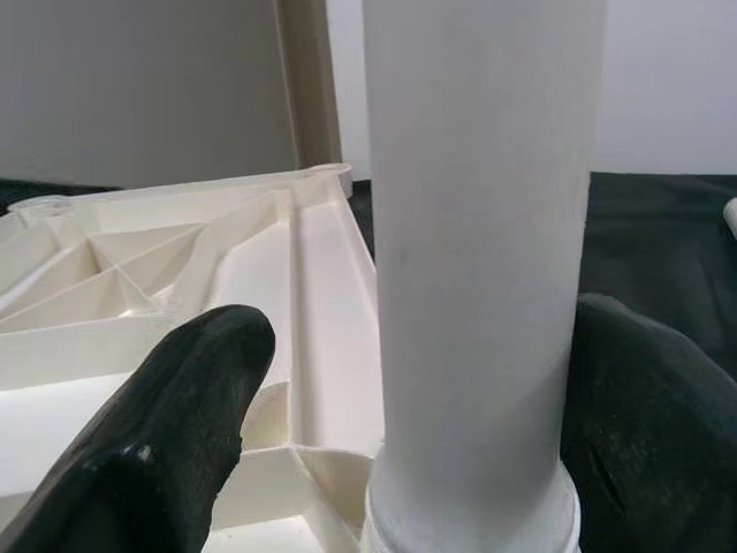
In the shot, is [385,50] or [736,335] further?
[736,335]

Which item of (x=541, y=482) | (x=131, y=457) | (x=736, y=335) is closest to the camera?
(x=131, y=457)

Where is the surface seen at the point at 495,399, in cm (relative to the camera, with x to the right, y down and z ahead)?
(1.9, 1.9, 6.9)

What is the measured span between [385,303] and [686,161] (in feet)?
1.580

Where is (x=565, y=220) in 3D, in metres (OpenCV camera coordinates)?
(0.028, -0.007, 0.065)

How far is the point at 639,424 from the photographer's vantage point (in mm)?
65

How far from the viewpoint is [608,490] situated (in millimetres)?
69

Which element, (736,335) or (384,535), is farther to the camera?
(736,335)

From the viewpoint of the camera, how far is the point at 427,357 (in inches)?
2.75

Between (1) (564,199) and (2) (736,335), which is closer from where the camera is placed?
(1) (564,199)

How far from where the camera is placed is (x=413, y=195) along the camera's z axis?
0.064 m

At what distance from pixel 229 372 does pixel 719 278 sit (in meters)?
0.302

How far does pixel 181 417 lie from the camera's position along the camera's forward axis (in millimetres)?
62

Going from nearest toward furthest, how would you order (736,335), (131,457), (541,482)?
(131,457)
(541,482)
(736,335)

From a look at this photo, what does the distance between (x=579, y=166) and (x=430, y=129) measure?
0.88 inches

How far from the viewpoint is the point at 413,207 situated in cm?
6.5

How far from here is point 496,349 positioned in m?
0.066

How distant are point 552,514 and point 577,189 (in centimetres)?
5.5

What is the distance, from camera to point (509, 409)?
7.0 centimetres

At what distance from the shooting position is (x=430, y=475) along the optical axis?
75mm

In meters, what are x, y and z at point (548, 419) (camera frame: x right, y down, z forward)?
(0.029, 0.024, 0.074)
